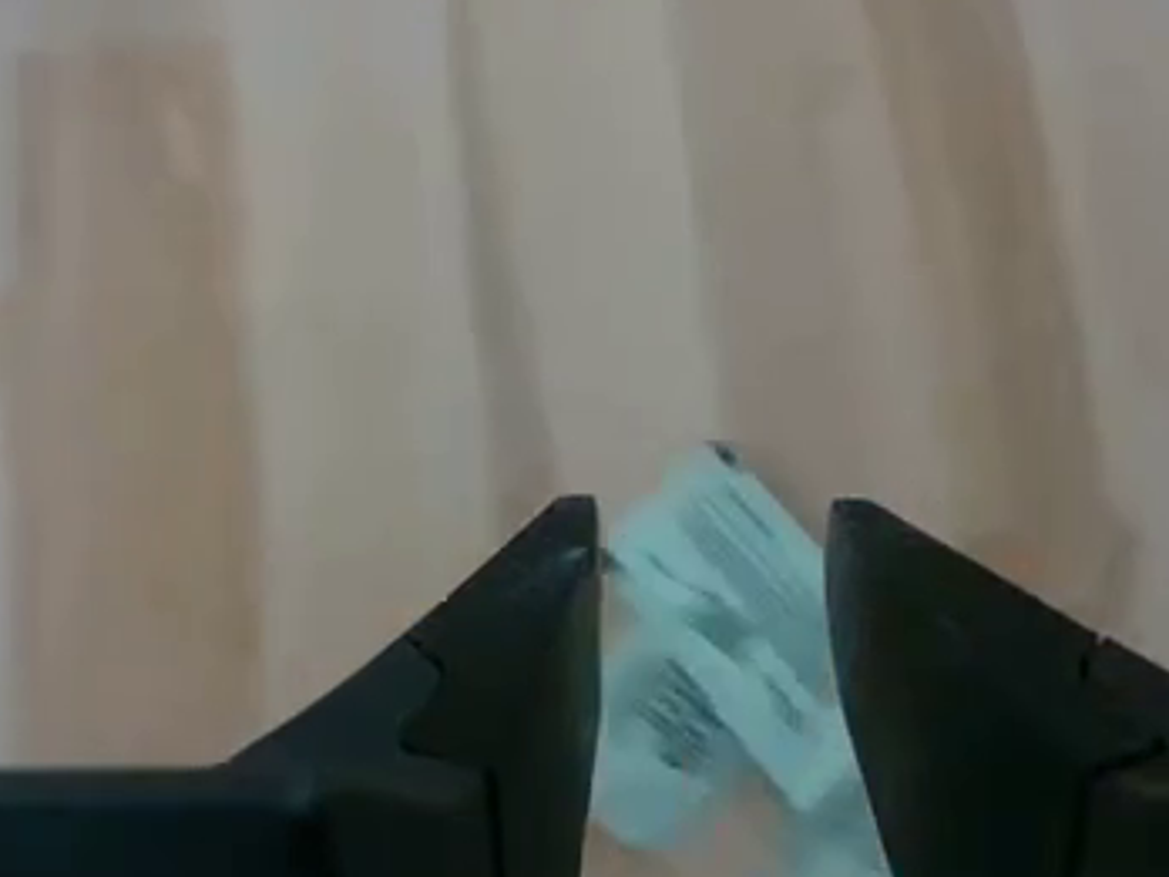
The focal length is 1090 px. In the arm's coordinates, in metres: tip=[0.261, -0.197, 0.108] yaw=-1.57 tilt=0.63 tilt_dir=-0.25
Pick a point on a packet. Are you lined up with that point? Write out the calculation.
Packet: pixel (707, 650)
Going straight down, the gripper lands at: (578, 589)
Gap right in the picture: about 0.023 m
Gap up in the picture: about -0.011 m
Picture right, in the arm's axes = (cos(yaw), sin(yaw)) = (cos(-1.57), sin(-1.57)) = (0.001, -1.000)
Picture up, in the arm's axes = (-sin(yaw), cos(yaw)) = (1.000, 0.001)
Move = gap right * picture right + gap up * picture up = 0.023 * (0.001, -1.000) + (-0.011) * (1.000, 0.001) = (-0.011, -0.023) m
Goal = tip + move = (0.261, -0.197) + (-0.011, -0.023) = (0.250, -0.220) m
Length of the move = sqrt((-0.011)^2 + (-0.023)^2) = 0.025 m
Lined up (within 0.02 m)? 0.025 >= 0.02, so no
